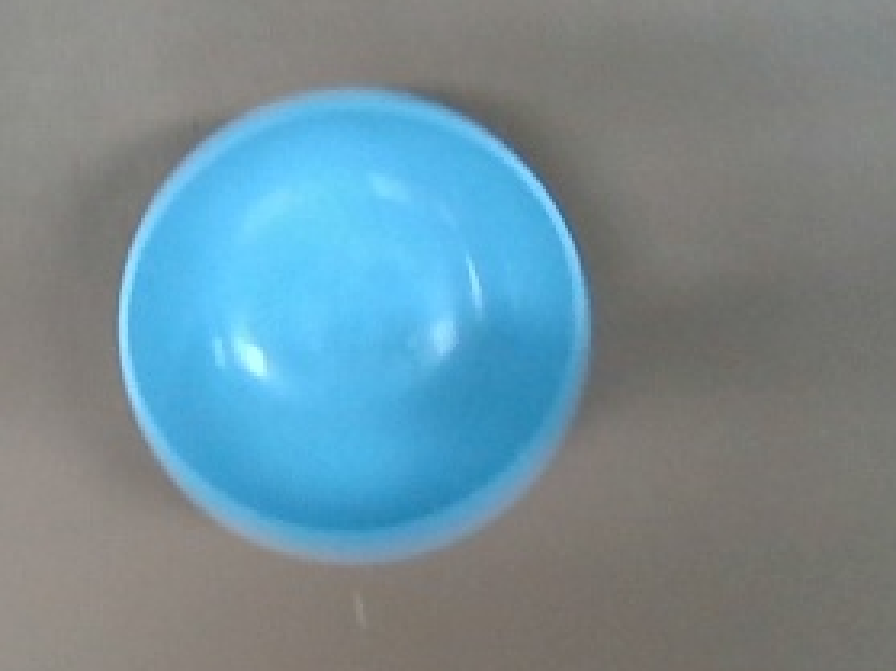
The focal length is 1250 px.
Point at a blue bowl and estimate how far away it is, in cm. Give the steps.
Pixel: (354, 290)
Opposite edges: (120, 325), (589, 325)
Span in pixels = 589 - 120 = 469 px
True span ≈ 13.9 cm
Distance = focal length * true span / span in pixels = 1250 * 13.9 / 469 = 37.0 cm
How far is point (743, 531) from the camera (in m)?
0.430
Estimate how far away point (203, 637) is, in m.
0.440
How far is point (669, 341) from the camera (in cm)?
41.6
